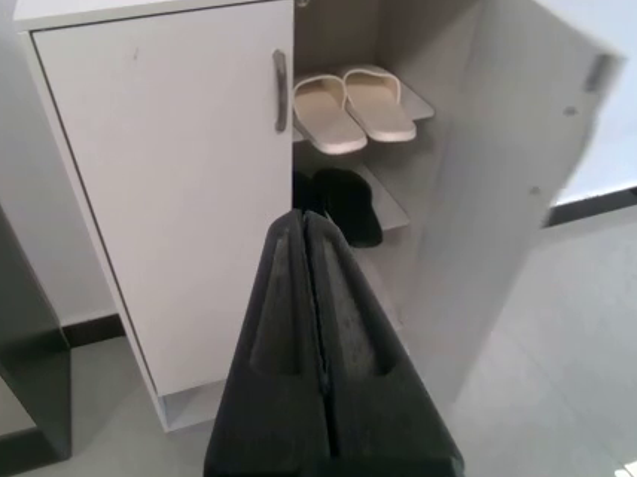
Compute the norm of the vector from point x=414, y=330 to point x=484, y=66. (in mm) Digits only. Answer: 505
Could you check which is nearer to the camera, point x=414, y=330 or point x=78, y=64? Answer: point x=78, y=64
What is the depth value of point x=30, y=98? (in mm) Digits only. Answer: 677
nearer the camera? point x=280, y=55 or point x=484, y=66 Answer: point x=280, y=55
